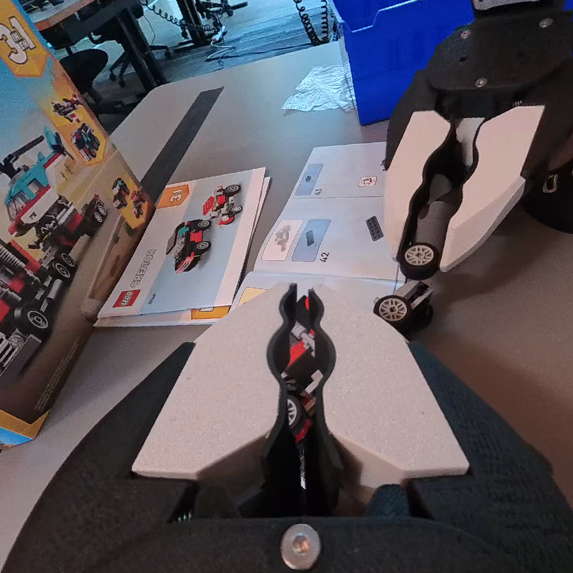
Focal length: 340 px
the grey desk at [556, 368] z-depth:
0.175m
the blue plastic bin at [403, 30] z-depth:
0.332m
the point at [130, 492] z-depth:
0.059m
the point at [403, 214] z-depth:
0.187m
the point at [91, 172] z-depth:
0.322m
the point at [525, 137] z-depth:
0.169m
